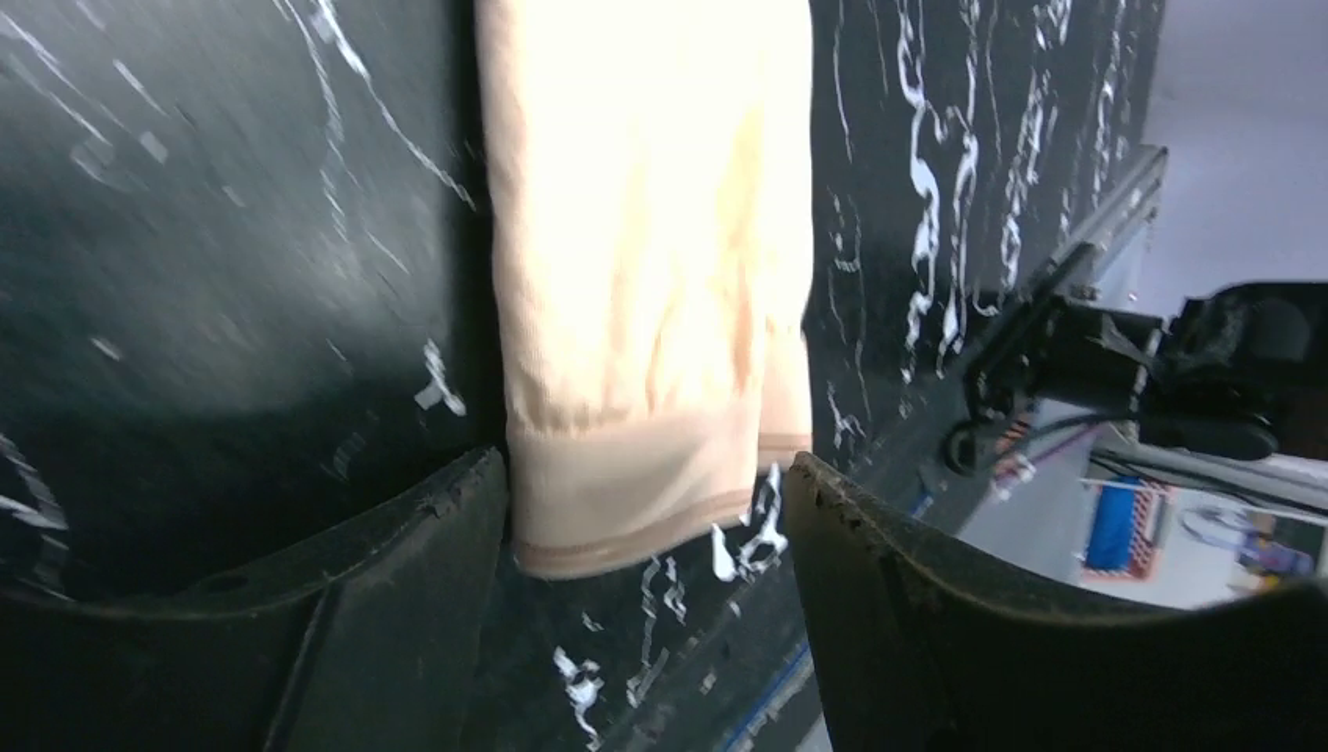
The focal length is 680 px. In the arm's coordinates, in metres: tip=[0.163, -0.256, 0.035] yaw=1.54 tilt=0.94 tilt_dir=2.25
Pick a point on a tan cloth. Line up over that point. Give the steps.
Tan cloth: pixel (647, 94)
Spot straight below the gripper: (621, 454)
Offset right in the picture ≈ 0.011 m
Offset up in the picture ≈ 0.076 m
Picture right, in the arm's axes = (cos(yaw), sin(yaw)) = (cos(1.54), sin(1.54)) = (0.031, 1.000)
Picture up, in the arm's axes = (-sin(yaw), cos(yaw)) = (-1.000, 0.031)
Move = offset right × picture right + offset up × picture up = 0.011 × (0.031, 1.000) + 0.076 × (-1.000, 0.031) = (-0.076, 0.013) m
Goal = tip + move = (0.163, -0.256) + (-0.076, 0.013) = (0.087, -0.243) m
Length of the move = √((-0.076)² + 0.013²) = 0.077 m
Lined up already (within 0.02 m)? 0.077 ≥ 0.02, so no
